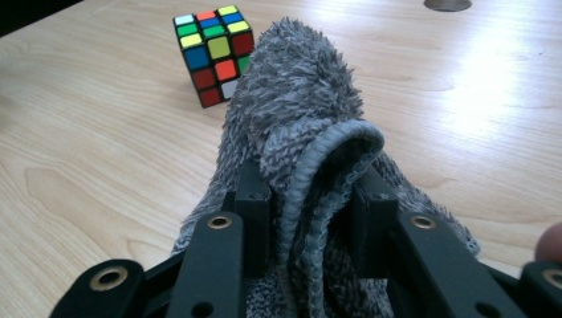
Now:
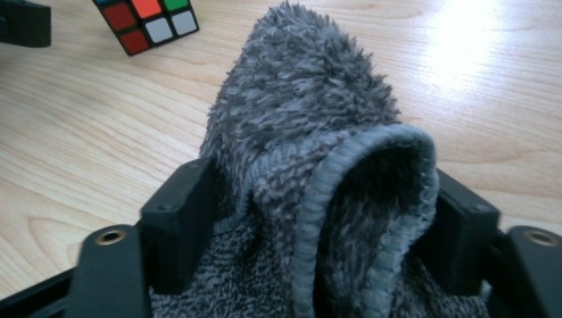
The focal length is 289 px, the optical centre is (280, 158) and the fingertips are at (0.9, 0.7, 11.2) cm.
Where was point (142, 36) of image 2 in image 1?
[216, 92]
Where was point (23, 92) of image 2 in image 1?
[116, 132]
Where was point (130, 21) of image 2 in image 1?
[211, 82]
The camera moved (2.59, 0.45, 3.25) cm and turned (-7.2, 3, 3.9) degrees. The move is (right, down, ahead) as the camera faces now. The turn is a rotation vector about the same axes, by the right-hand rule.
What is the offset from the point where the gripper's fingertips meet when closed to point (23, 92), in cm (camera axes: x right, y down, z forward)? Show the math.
Match in image 1: (116, 132)
Lens distortion: small
With the camera's turn undone = (116, 132) rotated by (7.2, -3, -3.9) degrees = (90, 106)
Disparity in x = 90 − 23 = 67 px
Pixels from centre = 90 − 280 = -190 px
Depth = (focal length × move right − pixels from centre × move ahead) ÷ disparity = (289 × 2.59 − (-190) × 3.25) ÷ 67 = (748.51 − (-617.5)) ÷ 67 = 1366.01 ÷ 67 = 20.4 cm
Right of the camera ≈ -18.3 cm
Down from the camera ≈ -4.8 cm
From the fingertips = (right, down, depth) − fingertips = (-18.3, -4.8, 20.4) − (0.9, 0.7, 11.2) = (-19.2, -5.5, 9.2) cm
Would the fingertips close on that exact spot? no
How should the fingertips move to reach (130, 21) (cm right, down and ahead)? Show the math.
Match in image 1: (211, 82)
Lens distortion: small
With the camera's turn undone = (211, 82) rotated by (7.2, -3, -3.9) degrees = (185, 46)
Disparity in x = 185 − 130 = 55 px
Pixels from centre = 185 − 280 = -95 px
Depth = (focal length × move right − pixels from centre × move ahead) ÷ disparity = (289 × 2.59 − (-95) × 3.25) ÷ 55 = (748.51 − (-308.75)) ÷ 55 = 1057.26 ÷ 55 = 19.2 cm
Right of the camera = (x − centre x) × depth ÷ focal length = (130 − 280) × 19.2 ÷ 289 = -10.0 cm
Down from the camera = (y − centre y) × depth ÷ focal length = (21 − 158) × 19.2 ÷ 289 = -9.1 cm
From the fingertips = (right, down, depth) − fingertips = (-10.0, -9.1, 19.2) − (0.9, 0.7, 11.2) = (-10.9, -9.8, 8.0) cm
Would the fingertips close on that exact spot? no
